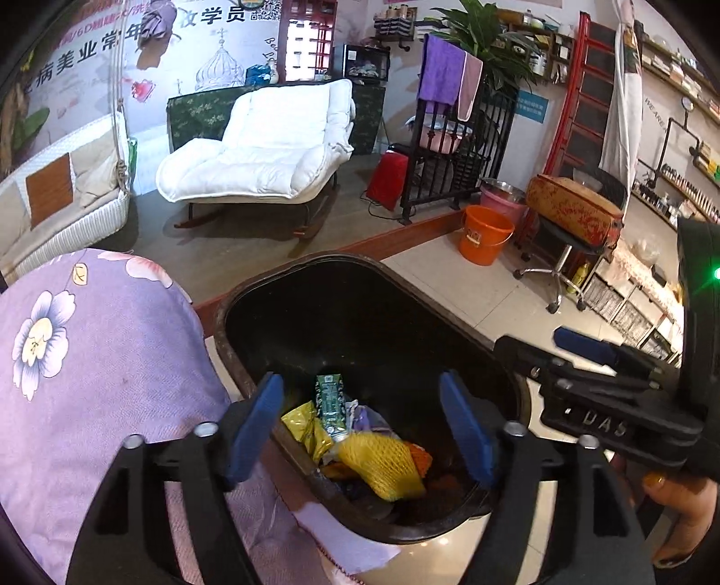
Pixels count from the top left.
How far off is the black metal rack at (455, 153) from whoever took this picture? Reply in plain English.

Measured from the camera, the black metal rack at (455, 153) is 1320 millimetres away.

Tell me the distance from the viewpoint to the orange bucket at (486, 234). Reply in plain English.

The depth of the orange bucket at (486, 234) is 1278 millimetres.

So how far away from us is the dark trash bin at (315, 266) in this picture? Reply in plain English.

The estimated depth of the dark trash bin at (315, 266) from the camera is 321 millimetres.

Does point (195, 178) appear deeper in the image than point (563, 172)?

no

